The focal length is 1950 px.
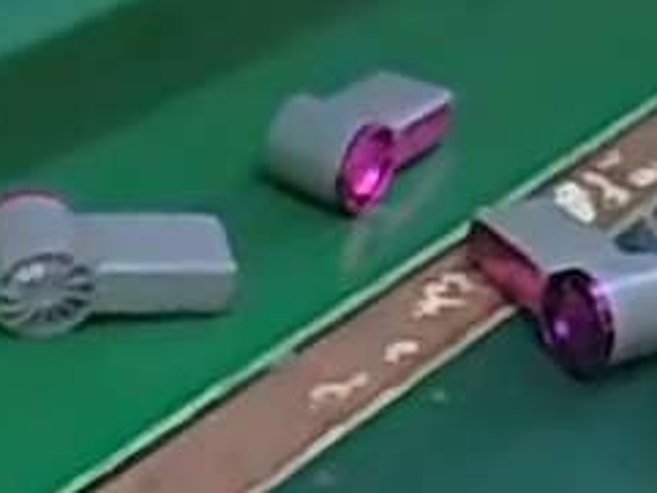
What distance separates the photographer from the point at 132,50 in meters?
1.014

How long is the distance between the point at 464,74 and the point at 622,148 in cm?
56.4

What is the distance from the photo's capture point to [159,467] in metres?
0.644

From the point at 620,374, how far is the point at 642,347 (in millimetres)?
13

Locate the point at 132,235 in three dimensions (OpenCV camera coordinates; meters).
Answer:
(-0.073, -0.004, 0.728)

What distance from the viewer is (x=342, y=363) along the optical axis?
71.9cm

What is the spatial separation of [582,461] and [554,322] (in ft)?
0.186

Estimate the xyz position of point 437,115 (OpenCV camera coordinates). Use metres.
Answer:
(0.047, -0.056, 0.841)

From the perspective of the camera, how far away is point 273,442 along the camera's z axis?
0.678 m

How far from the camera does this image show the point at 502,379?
0.719 m

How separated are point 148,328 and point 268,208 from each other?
0.094 meters

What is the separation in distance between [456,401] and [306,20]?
0.473m

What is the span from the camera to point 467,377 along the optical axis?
2.356 feet

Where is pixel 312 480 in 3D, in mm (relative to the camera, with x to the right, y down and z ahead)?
(-6, 79, 659)

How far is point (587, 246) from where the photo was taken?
750mm

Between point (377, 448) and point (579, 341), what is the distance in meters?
0.093

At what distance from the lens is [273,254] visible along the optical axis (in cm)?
81.3

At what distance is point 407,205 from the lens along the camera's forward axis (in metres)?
0.841
